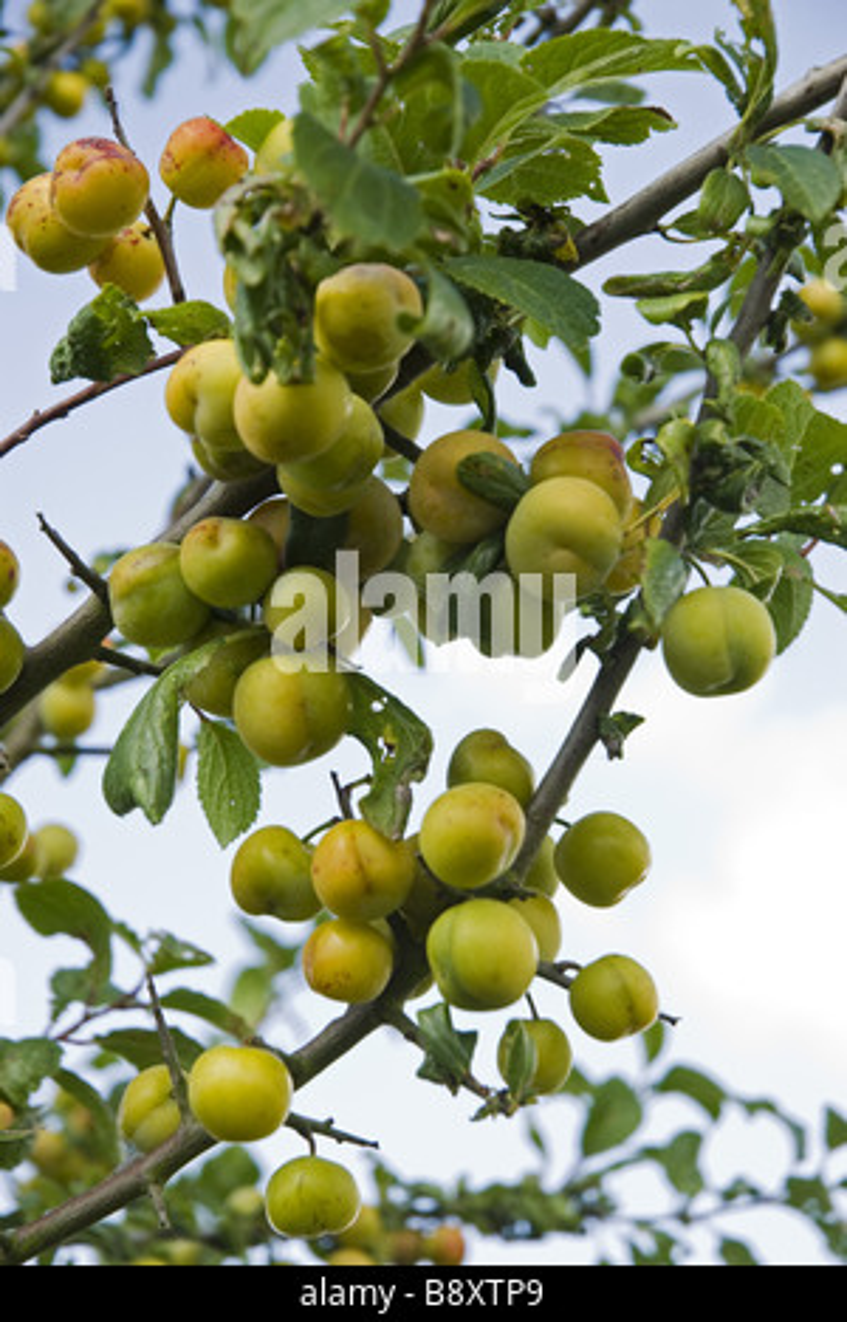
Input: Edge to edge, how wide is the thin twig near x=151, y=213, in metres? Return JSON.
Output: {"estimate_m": 0.003}
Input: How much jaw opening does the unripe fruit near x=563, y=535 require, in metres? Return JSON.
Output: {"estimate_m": 0.029}
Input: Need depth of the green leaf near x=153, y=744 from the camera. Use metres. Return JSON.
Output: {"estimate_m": 0.548}
